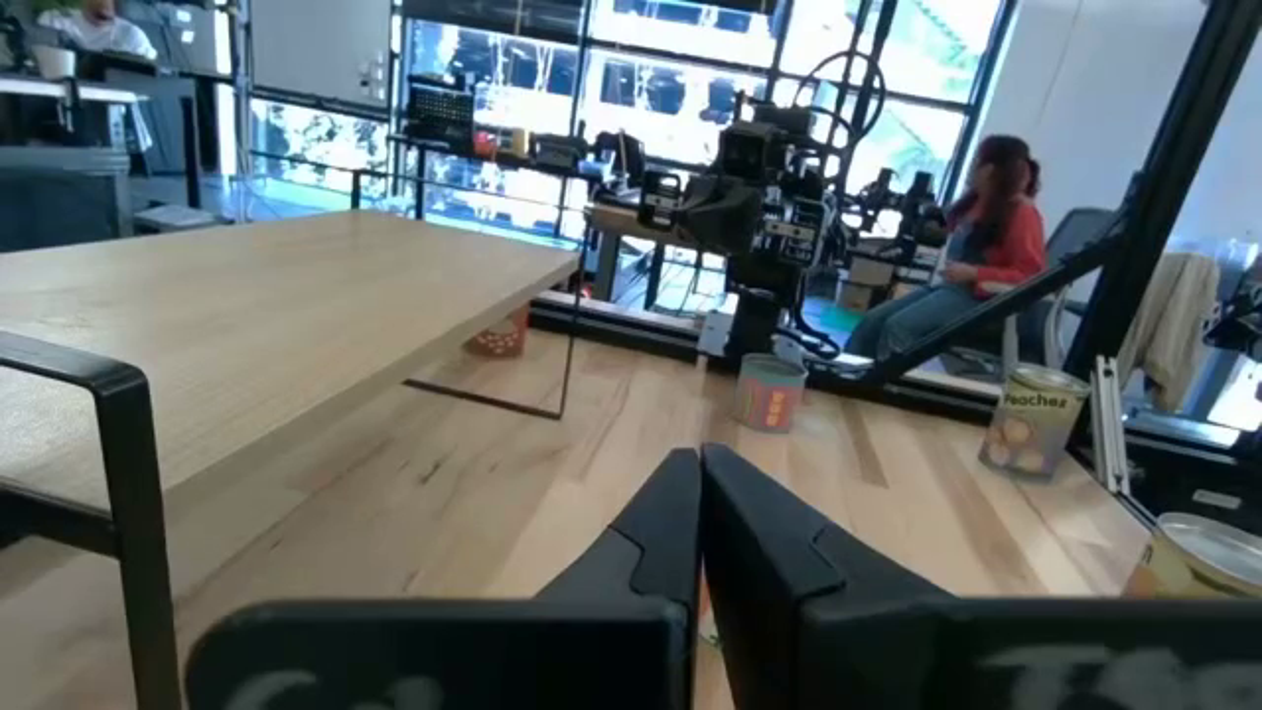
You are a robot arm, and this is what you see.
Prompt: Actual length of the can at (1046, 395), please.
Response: approx. 10.0 centimetres

